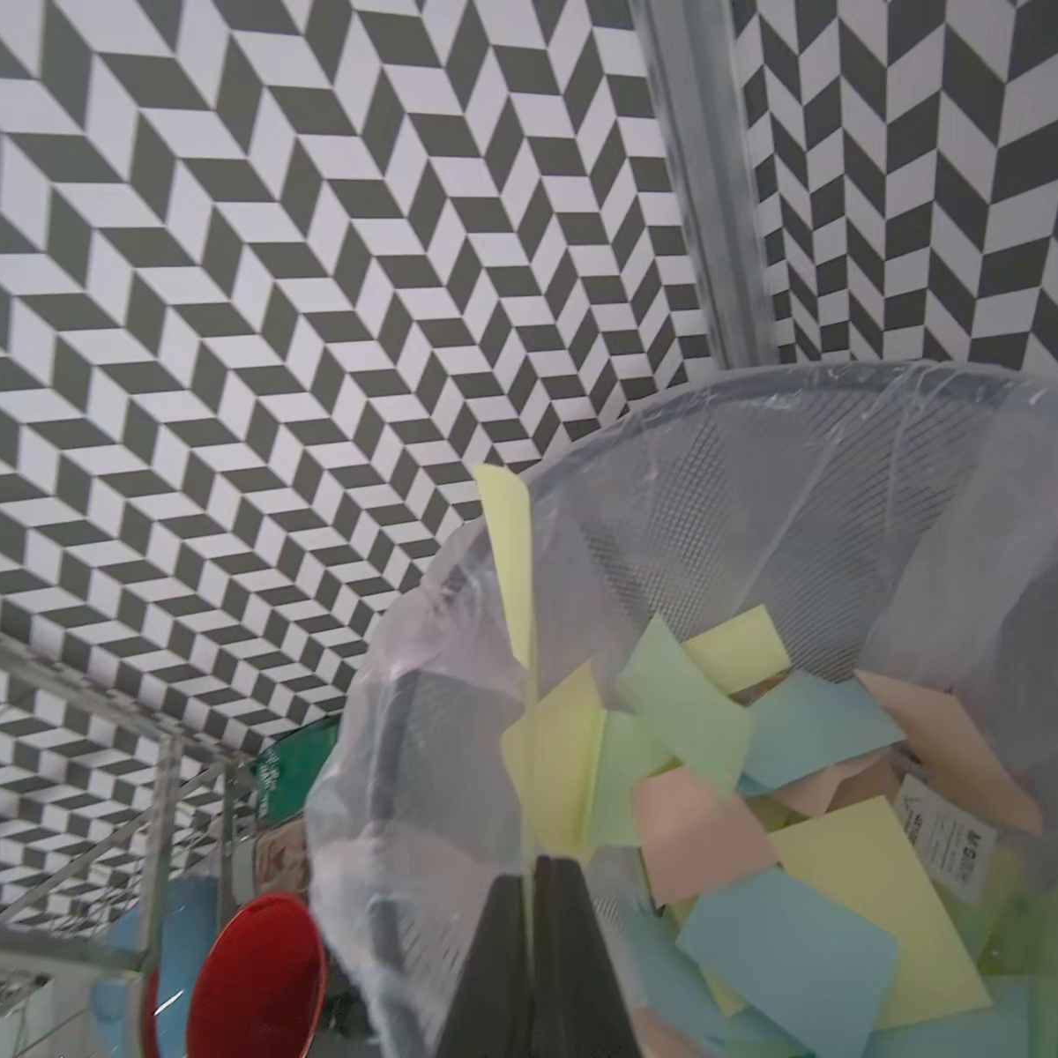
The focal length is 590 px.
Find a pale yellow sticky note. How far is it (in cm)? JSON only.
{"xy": [734, 651], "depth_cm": 28.1}
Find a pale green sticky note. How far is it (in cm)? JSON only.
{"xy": [635, 755], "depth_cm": 25.7}
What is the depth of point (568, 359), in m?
0.396
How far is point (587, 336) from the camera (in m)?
0.390
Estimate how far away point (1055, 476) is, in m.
0.168
